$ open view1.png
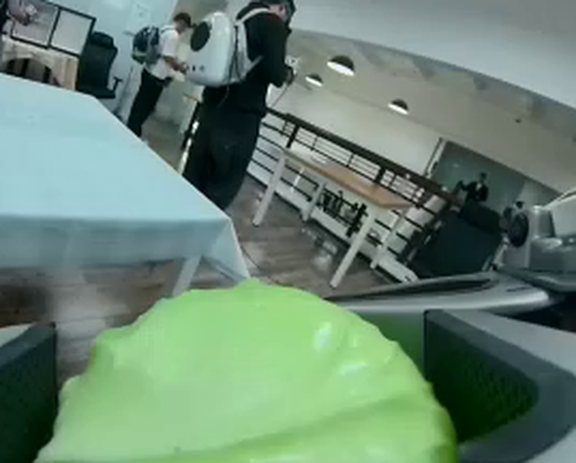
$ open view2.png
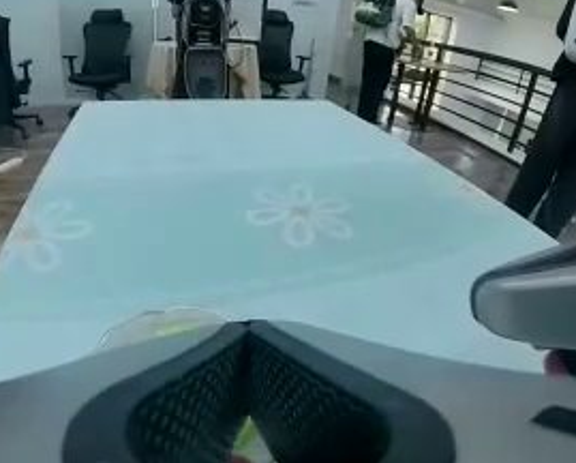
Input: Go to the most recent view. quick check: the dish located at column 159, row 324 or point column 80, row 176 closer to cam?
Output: the dish located at column 159, row 324
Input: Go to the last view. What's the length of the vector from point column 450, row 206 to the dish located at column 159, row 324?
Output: 1.6 ft
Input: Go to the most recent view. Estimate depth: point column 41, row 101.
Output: 8.9 ft
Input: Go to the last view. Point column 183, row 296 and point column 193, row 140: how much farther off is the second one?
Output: 1.0 ft
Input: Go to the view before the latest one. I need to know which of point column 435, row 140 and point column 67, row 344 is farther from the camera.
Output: point column 435, row 140
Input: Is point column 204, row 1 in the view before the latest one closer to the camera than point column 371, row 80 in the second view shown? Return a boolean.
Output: false
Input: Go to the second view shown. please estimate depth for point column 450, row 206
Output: 1.8 ft
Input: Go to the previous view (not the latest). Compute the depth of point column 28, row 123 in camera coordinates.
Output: 2.5 ft
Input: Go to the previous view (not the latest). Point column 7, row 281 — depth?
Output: 3.6 ft
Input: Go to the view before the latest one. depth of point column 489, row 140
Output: 12.5 ft
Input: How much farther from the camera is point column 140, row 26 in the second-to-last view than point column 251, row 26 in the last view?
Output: 3.6 ft
